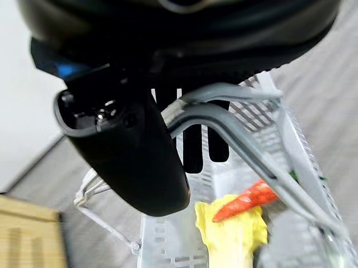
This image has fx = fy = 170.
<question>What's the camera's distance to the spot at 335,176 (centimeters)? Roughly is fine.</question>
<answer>About 50 centimeters.</answer>
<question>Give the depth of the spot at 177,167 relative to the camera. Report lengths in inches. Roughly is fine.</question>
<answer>About 3 inches.</answer>
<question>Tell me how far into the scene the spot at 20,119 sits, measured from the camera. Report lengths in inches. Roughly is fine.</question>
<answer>About 52 inches.</answer>
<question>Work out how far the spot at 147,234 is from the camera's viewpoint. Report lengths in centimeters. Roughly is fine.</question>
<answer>About 28 centimeters.</answer>
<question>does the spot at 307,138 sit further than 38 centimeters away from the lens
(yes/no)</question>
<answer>Yes.</answer>
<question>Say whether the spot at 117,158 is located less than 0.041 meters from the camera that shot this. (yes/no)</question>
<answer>No.</answer>
